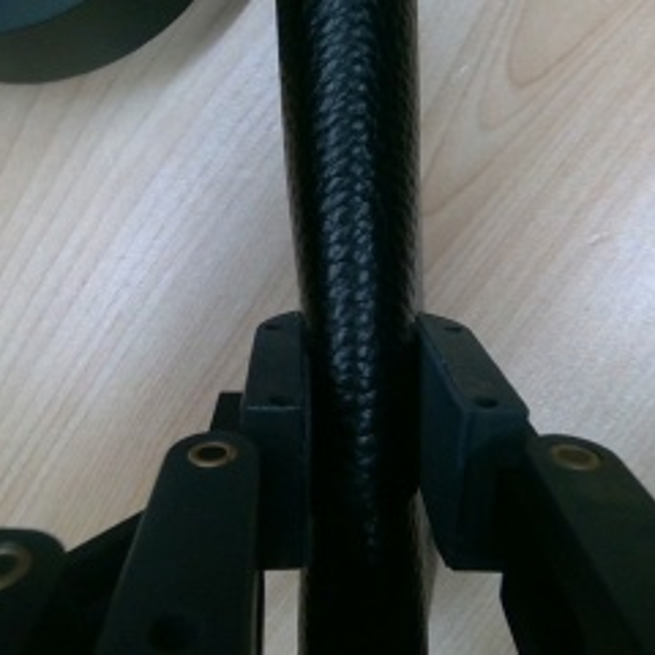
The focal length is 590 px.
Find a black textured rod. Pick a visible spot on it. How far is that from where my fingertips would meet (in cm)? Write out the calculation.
Where the fingertips would meet: pixel (351, 367), depth: about 11.4 cm
Black textured rod: pixel (345, 36), depth: about 9.3 cm
Ahead = object depth - fingertip depth = 9.3 - 11.4 = -2.1 cm
Right of the fingertips: about -0.3 cm
Down from the fingertips: about -5.4 cm
Straight-line distance = sqrt(ahead^2 + right^2 + down^2) = sqrt((-2.1)^2 + (-0.3)^2 + (-5.4)^2) = 5.8 cm
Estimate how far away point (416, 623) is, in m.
0.091
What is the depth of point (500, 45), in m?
0.170
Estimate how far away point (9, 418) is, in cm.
19.2
